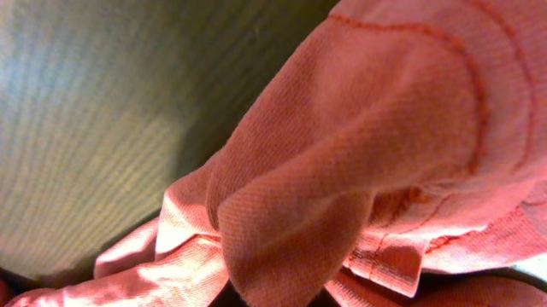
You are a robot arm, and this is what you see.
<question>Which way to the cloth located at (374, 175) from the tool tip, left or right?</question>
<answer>Looks like right.</answer>
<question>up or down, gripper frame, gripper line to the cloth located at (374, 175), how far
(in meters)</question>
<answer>Moving 0.042 m up aligns it.</answer>
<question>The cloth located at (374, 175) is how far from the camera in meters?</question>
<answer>0.059 m.</answer>
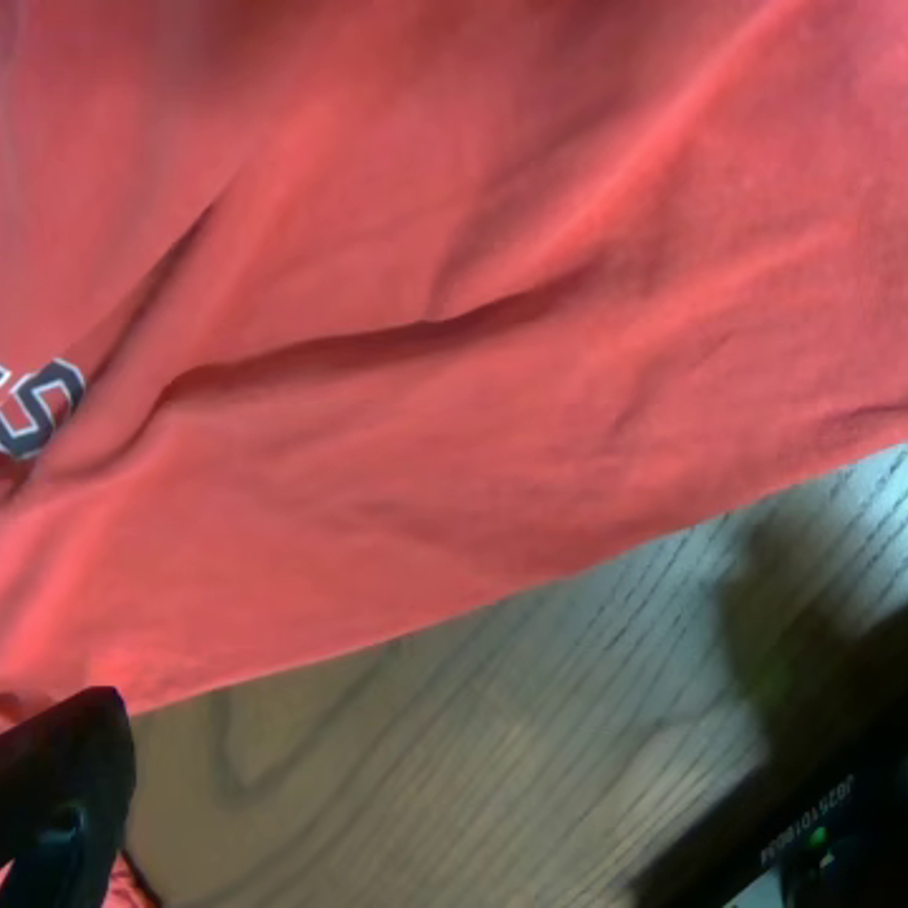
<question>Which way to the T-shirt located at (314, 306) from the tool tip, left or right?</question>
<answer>Looks like left.</answer>
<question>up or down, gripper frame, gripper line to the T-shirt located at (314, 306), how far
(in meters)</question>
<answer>Moving 0.008 m up aligns it.</answer>
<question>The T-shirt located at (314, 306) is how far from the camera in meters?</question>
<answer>0.248 m.</answer>
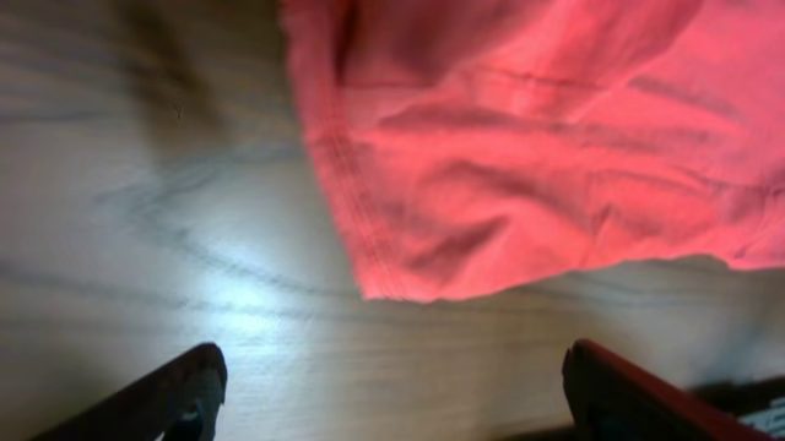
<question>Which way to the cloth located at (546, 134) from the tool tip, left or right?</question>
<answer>Looks like right.</answer>
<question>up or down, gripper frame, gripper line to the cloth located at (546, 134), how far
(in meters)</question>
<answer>Moving 0.023 m up aligns it.</answer>
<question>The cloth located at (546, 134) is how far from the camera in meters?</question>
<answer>0.202 m.</answer>
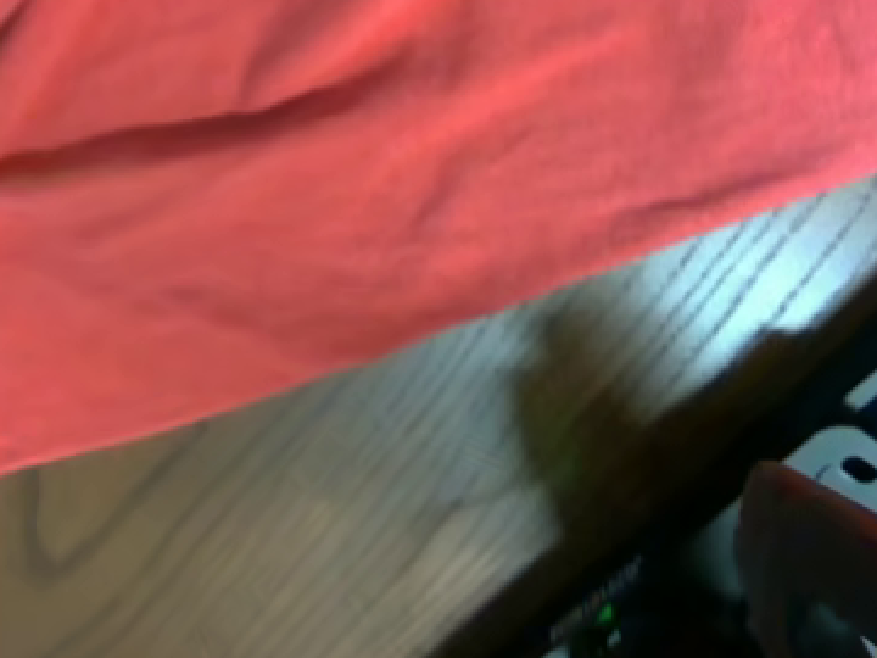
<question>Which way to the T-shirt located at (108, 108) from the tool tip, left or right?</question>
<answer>Looks like left.</answer>
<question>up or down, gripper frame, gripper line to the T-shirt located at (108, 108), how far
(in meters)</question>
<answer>Moving 0.006 m up aligns it.</answer>
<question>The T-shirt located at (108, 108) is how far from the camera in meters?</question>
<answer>0.249 m.</answer>
